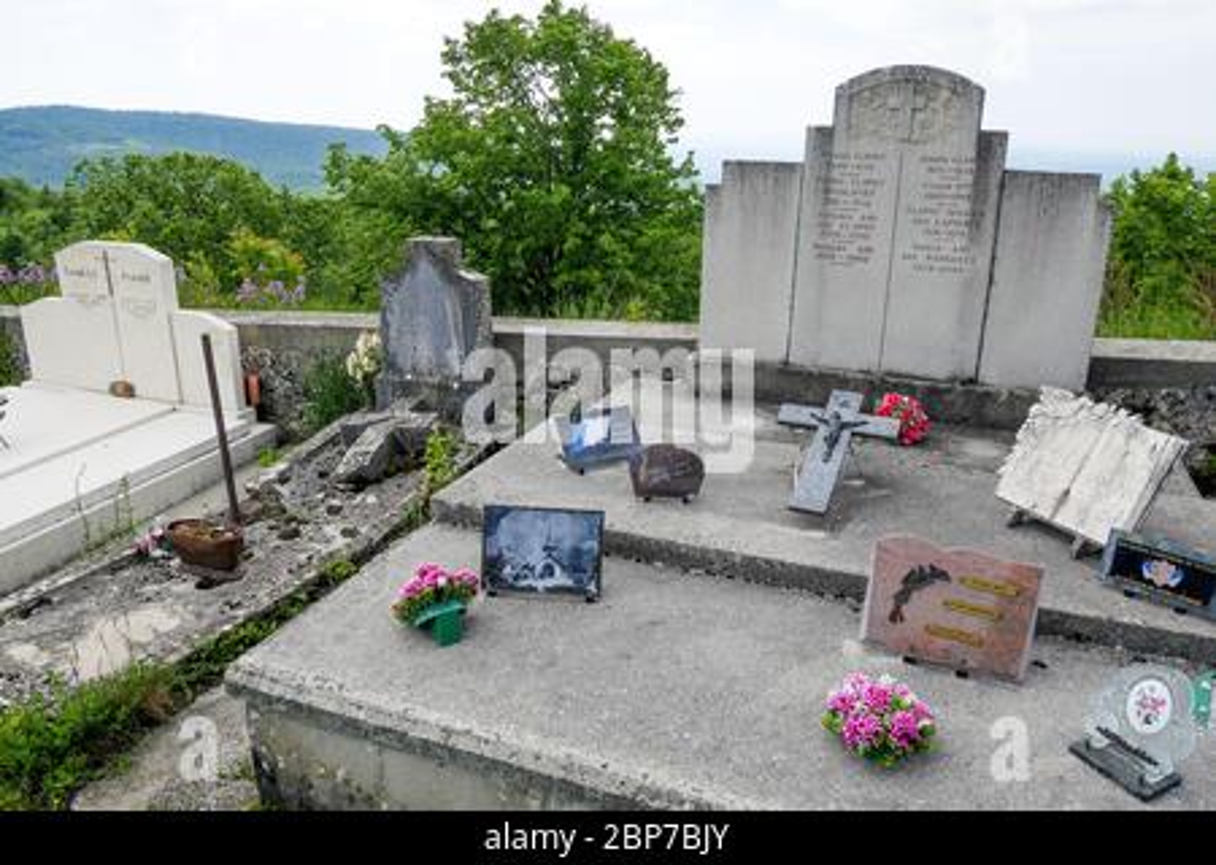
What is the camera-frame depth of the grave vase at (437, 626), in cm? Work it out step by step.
Edges: (413, 623), (466, 623)
Physical span across the line of sight ≈ 25.4 cm
Span in pixels = 466 − 413 = 53 px
Focal length ≈ 920 px
Distance from the camera = focal length × physical span / span in pixels = 920 × 25.4 / 53 = 440.9 cm
